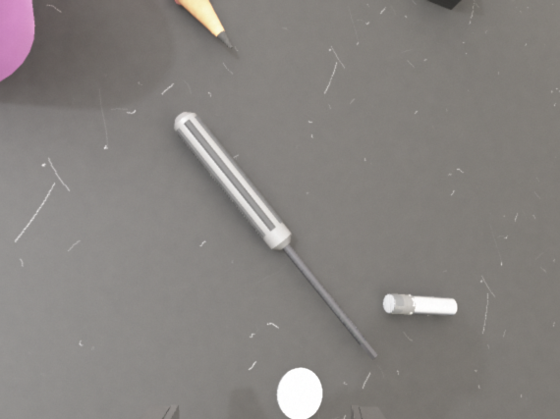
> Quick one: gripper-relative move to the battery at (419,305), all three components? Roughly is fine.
Right by 7 centimetres, up by 0 centimetres, forward by 11 centimetres.
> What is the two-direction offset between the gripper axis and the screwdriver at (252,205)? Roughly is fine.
Left by 1 centimetre, up by 6 centimetres.
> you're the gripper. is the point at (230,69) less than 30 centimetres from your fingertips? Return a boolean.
True
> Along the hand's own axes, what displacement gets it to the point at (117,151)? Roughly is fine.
Left by 7 centimetres, up by 8 centimetres, forward by 7 centimetres.
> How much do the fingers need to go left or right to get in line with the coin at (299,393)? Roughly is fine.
Right by 1 centimetre.
